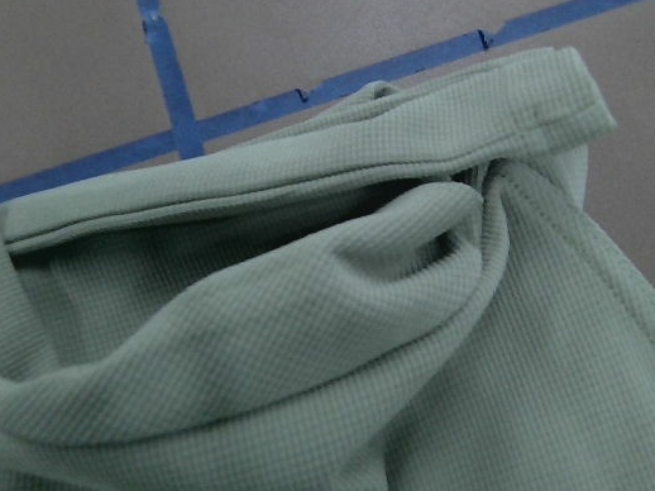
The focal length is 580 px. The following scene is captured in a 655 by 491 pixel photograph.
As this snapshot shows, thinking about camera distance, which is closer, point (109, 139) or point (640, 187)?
point (640, 187)

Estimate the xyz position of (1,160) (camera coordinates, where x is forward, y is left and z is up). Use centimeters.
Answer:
(23.8, 12.9, 3.4)

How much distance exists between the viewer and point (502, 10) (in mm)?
241

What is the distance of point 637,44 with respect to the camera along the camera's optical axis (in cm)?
23.2

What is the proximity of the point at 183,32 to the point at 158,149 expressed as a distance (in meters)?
0.055

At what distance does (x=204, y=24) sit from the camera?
0.251 m

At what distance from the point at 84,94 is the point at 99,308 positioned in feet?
0.314

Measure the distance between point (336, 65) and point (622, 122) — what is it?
11.5cm

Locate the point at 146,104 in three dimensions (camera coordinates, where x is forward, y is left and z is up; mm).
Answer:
(240, 73, 57)

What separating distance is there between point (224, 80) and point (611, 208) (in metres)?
0.159

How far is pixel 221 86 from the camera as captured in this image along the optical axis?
0.240 m

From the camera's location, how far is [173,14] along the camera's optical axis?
0.254 m

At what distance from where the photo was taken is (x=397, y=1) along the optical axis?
0.246 meters

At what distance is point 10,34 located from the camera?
258 mm

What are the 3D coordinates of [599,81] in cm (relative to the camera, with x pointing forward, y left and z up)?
(22.9, -10.9, 6.5)

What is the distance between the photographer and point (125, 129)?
0.780 ft

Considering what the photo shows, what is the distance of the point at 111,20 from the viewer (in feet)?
0.838

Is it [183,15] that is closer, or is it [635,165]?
[635,165]

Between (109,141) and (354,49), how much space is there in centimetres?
10.5

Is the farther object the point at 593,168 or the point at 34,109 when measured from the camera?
the point at 34,109

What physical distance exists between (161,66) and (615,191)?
0.188m
